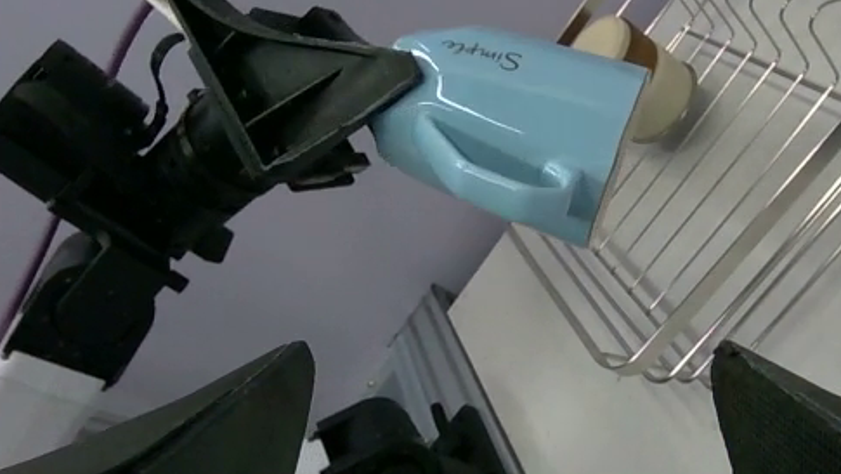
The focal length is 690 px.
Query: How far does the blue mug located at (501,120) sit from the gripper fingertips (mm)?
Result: About 139 millimetres
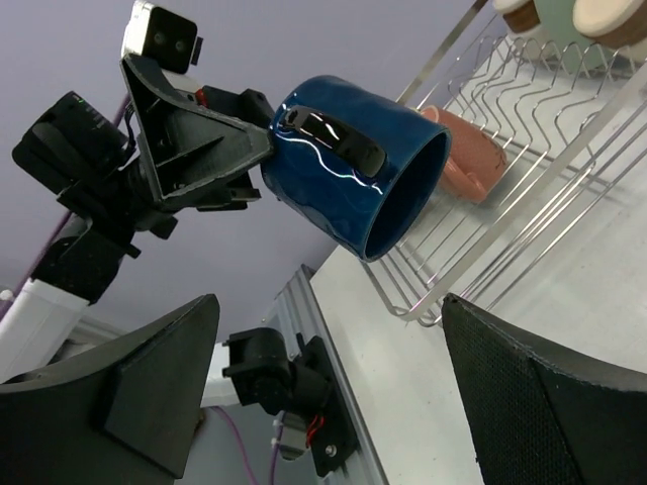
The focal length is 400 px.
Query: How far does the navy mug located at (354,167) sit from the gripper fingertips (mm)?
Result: About 75 millimetres
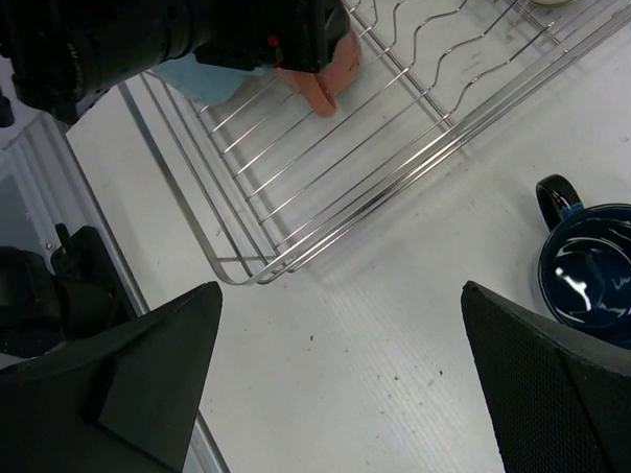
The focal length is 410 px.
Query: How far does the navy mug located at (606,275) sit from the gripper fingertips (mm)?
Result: About 264 millimetres
